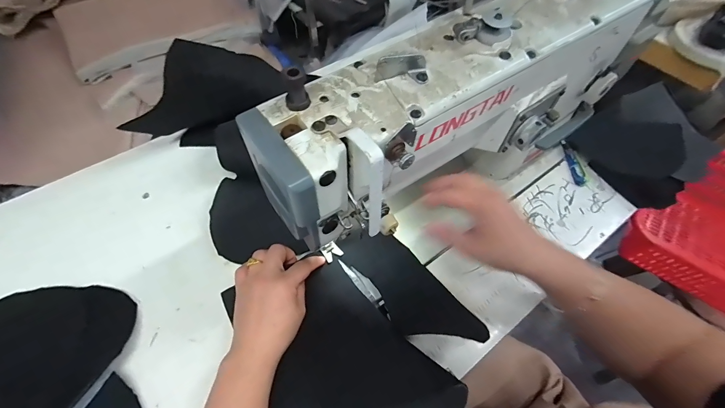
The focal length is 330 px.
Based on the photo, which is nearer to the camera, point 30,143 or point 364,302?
point 364,302

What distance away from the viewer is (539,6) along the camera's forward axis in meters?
0.31

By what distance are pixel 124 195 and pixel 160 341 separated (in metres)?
0.22

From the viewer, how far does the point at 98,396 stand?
1.035ft

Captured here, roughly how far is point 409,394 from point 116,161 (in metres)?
0.52

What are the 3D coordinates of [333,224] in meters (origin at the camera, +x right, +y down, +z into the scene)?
(-0.026, 0.019, 0.290)

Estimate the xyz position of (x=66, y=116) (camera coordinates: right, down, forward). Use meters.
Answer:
(-1.054, -0.311, 1.162)

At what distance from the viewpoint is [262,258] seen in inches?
14.45

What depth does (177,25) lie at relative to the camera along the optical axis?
1.43 m

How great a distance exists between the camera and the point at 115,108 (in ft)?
3.86

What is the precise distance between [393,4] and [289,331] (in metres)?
1.47

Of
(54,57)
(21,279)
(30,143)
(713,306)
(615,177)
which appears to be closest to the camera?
(21,279)

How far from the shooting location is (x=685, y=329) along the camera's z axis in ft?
1.01

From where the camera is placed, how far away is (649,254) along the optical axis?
2.044ft

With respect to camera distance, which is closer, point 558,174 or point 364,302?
point 364,302

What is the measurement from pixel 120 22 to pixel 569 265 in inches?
66.46

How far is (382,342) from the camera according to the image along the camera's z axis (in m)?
0.35

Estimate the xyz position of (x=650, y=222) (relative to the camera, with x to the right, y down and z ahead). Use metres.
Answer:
(0.645, 0.041, 0.730)

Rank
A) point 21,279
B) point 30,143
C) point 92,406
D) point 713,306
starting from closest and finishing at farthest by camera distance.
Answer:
point 92,406, point 21,279, point 713,306, point 30,143

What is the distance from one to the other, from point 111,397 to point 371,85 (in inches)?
15.11

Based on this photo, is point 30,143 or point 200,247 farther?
point 30,143

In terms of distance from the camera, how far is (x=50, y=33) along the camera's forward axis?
4.246 feet

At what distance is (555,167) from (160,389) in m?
0.59
